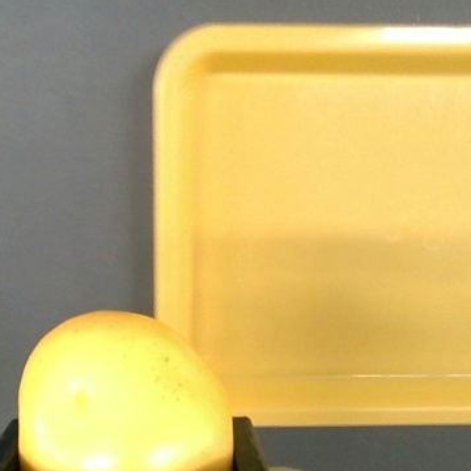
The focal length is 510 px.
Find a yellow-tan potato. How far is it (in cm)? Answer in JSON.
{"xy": [121, 431], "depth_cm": 13.0}
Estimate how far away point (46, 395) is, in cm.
13.7
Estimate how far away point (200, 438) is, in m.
0.13
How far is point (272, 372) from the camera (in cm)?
38.0
